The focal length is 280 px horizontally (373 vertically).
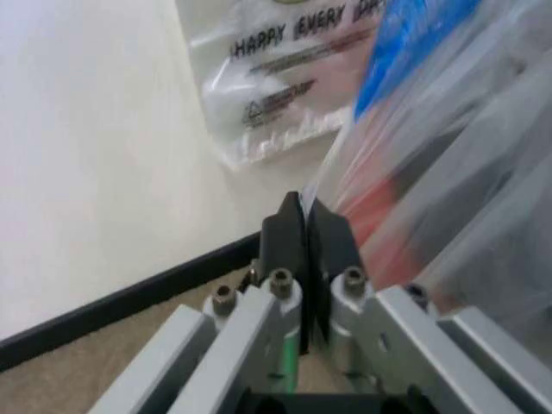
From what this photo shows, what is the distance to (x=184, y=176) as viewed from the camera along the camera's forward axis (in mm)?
449

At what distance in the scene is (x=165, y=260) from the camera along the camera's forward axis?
1.669 ft

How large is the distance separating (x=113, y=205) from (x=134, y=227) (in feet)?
0.141

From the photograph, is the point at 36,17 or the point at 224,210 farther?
the point at 224,210

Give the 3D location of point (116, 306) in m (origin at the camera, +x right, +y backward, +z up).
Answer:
(-0.292, -0.509, -0.135)

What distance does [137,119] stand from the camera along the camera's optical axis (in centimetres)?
39.0

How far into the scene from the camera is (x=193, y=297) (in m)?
0.532

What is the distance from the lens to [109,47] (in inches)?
13.54

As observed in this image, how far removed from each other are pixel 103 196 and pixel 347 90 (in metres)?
0.384

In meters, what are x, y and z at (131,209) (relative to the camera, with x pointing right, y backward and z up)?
(-0.229, -0.445, 0.000)

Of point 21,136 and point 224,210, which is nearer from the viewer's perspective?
point 21,136

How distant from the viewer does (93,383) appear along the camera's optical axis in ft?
1.508

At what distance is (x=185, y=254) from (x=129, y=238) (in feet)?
0.316

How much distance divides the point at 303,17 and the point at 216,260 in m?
0.348

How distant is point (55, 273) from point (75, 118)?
21.3 cm

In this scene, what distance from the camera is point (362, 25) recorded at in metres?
0.377

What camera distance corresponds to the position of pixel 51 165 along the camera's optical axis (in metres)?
0.380

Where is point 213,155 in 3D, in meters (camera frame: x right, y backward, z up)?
(-0.099, -0.451, 0.064)

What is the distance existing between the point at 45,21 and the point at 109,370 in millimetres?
398

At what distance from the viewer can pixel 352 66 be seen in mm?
397
